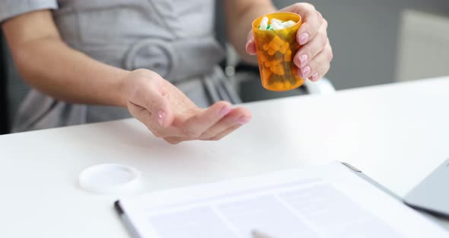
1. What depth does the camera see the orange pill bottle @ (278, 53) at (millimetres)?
From where the picture was taken, the orange pill bottle @ (278, 53) is about 801 millimetres away.
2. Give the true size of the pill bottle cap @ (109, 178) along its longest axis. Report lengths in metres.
The overall length of the pill bottle cap @ (109, 178) works out to 0.052 metres.
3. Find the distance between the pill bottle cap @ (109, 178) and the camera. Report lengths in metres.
The camera sees the pill bottle cap @ (109, 178) at a depth of 0.760 metres.
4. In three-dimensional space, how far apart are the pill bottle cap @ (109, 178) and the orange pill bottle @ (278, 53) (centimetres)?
The estimated distance from the orange pill bottle @ (278, 53) to the pill bottle cap @ (109, 178) is 19.1 centimetres.
